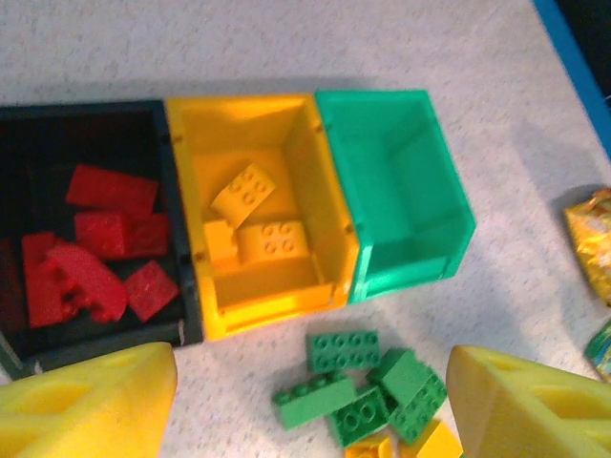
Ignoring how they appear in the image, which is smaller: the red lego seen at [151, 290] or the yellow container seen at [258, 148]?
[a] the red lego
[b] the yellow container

a

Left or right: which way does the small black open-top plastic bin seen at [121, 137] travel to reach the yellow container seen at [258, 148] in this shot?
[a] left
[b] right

b

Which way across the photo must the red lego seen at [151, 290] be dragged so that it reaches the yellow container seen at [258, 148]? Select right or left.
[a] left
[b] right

b

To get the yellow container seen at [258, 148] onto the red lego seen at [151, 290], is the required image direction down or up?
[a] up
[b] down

b

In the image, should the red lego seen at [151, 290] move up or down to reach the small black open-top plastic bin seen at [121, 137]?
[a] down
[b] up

b

